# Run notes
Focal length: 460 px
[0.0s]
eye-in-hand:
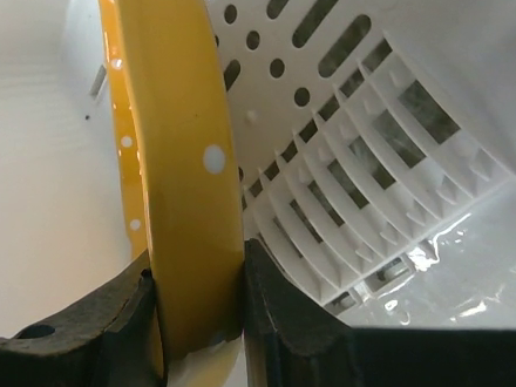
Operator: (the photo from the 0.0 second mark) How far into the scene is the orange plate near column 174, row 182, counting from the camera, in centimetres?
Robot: 10.3
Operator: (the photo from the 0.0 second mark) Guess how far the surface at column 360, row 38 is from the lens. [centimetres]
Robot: 18.2
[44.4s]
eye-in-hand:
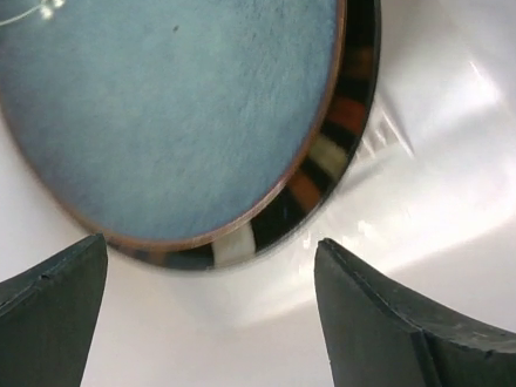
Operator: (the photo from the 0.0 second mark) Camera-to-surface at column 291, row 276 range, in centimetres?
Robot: 22.9
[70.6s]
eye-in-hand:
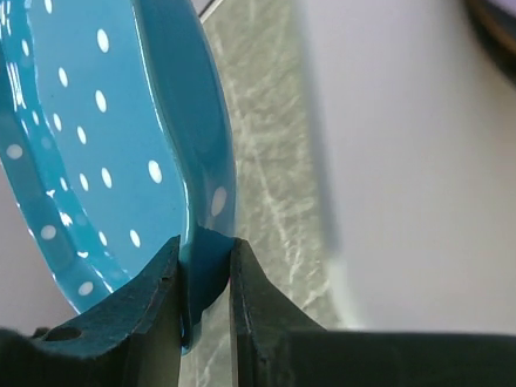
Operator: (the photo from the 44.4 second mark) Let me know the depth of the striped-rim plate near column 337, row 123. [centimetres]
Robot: 19.6
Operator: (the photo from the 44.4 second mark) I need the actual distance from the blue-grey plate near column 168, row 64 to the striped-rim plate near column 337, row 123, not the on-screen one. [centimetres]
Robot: 9.3
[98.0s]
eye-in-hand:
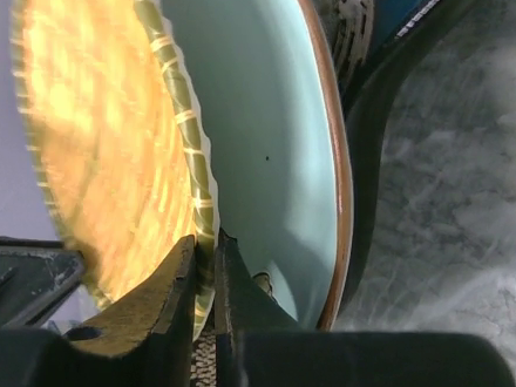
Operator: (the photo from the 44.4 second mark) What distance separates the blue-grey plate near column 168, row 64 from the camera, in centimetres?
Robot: 23.0
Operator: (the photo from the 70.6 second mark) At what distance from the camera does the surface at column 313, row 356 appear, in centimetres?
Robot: 3.3
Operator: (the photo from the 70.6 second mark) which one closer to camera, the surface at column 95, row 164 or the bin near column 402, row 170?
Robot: surface at column 95, row 164
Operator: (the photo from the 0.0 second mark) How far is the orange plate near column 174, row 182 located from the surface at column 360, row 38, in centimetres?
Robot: 11.4
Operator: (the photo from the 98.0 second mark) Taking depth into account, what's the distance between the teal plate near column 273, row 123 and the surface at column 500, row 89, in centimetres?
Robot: 6.5
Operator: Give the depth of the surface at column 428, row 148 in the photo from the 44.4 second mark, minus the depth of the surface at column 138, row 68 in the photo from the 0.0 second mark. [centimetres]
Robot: 14.8
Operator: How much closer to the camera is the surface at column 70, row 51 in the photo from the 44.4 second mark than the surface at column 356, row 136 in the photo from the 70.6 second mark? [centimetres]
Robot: 14.6
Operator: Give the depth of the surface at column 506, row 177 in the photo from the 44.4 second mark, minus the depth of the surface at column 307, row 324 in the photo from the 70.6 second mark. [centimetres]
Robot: 16.4
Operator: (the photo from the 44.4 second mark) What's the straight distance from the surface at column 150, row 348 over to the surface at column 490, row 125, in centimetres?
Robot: 23.3
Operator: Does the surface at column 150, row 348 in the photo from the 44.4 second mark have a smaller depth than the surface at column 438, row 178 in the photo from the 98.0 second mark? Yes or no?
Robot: no
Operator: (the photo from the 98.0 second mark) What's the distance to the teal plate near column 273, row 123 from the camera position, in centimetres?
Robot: 13.1
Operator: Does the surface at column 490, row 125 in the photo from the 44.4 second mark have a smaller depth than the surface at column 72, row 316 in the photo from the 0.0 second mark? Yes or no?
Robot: no
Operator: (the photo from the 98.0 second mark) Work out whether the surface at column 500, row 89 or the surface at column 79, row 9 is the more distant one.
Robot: surface at column 79, row 9
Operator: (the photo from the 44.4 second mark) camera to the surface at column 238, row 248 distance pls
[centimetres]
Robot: 22.9
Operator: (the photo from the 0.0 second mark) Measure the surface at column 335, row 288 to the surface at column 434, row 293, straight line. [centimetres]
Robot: 4.3
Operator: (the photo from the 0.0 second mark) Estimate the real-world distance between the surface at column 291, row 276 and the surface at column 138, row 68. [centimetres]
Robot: 15.1
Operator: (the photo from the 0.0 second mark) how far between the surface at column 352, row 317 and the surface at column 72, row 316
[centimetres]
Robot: 15.9
